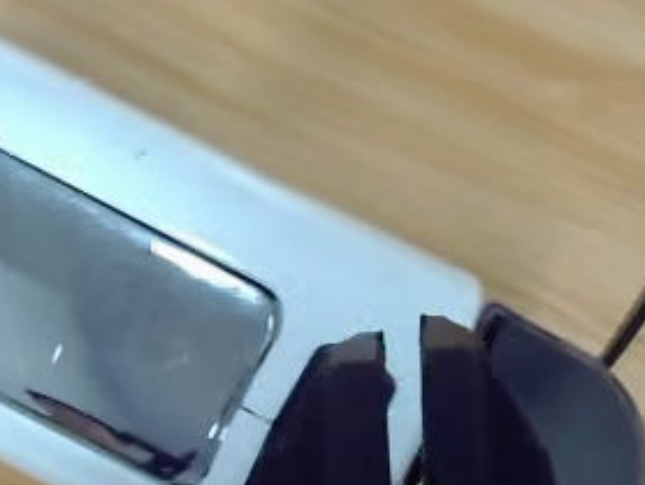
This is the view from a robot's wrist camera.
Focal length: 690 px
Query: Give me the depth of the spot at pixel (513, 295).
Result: ~36.3 centimeters
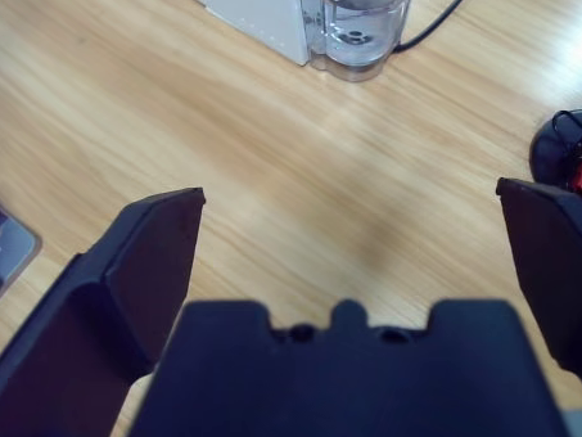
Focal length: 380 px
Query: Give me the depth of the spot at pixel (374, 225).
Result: ~33.0 centimeters
